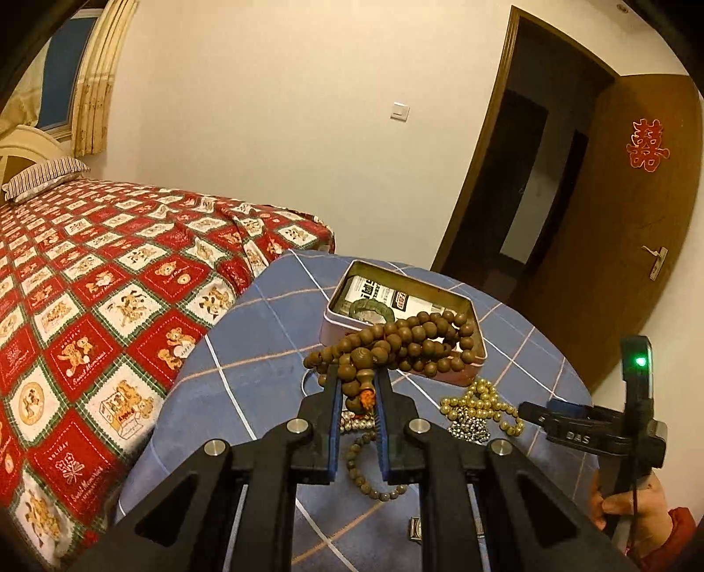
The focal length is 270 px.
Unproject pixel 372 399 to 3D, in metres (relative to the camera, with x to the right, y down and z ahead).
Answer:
(0.007, 0.037, 0.099)

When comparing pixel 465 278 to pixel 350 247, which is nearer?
pixel 350 247

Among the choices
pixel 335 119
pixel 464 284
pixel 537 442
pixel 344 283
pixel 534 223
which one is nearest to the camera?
pixel 537 442

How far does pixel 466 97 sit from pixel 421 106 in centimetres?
25.8

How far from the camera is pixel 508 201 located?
103.03 inches

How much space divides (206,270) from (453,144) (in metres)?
1.367

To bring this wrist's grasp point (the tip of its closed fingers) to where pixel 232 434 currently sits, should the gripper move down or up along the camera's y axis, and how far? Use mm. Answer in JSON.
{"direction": "down", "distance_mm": 70}

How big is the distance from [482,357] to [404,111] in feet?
4.511

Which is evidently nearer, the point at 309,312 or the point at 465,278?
the point at 309,312

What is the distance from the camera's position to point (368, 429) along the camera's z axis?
0.753ft

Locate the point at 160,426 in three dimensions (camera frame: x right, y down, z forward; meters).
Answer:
(-0.161, 0.102, 0.165)

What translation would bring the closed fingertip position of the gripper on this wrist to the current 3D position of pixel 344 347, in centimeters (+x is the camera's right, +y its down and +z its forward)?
(-0.5, -1.4, -0.4)

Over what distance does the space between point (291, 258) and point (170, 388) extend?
11.10 inches

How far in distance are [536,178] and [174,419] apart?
11.578 ft

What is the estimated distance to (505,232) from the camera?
282.5 cm

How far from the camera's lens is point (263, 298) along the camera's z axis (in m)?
0.335

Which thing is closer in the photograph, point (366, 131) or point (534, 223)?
point (366, 131)

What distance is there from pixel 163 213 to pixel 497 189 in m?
3.113

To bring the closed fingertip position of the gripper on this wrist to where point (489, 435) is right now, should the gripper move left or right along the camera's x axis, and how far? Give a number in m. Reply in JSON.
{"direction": "right", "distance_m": 0.147}

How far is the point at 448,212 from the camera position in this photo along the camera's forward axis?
1.390 m

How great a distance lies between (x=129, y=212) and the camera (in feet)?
1.645

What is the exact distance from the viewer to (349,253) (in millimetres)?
1631

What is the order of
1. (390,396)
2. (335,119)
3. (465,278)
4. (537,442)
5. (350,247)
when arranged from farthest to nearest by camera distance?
(465,278), (350,247), (335,119), (537,442), (390,396)

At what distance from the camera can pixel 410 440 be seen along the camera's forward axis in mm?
73

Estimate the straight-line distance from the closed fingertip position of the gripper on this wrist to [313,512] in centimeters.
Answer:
12.0

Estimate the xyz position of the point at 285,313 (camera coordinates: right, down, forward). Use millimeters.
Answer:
(-86, 13, 328)

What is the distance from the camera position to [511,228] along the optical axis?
9.165 feet
